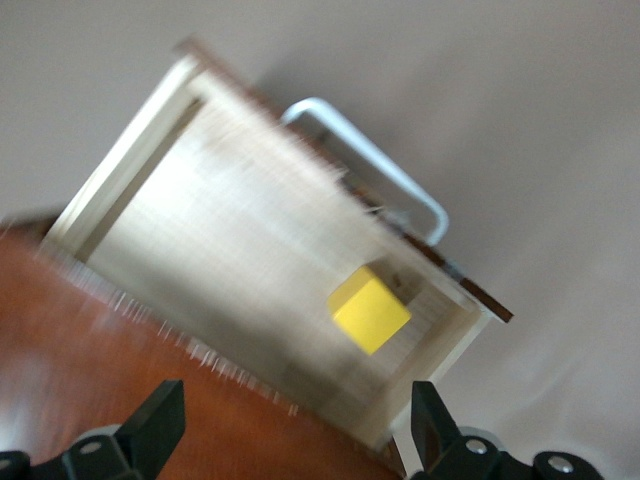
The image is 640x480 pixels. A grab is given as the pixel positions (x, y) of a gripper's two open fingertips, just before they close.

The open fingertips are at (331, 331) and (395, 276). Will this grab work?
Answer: Yes

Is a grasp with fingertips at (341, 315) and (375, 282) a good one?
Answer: No

